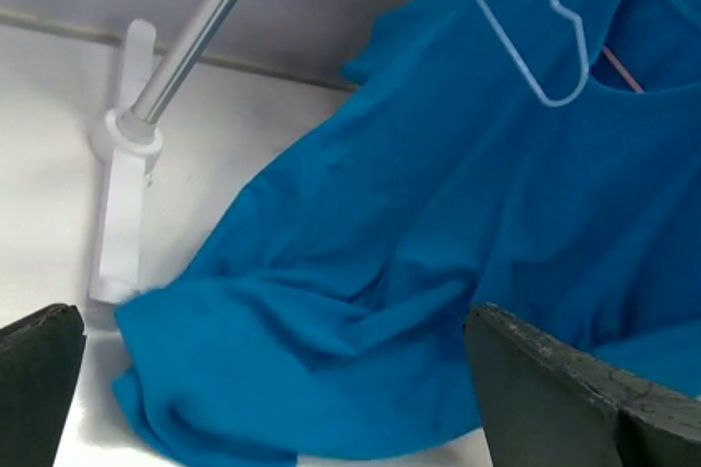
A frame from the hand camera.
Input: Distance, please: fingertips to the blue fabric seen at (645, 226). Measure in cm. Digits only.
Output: 39.0
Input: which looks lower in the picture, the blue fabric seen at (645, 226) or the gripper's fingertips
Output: the gripper's fingertips
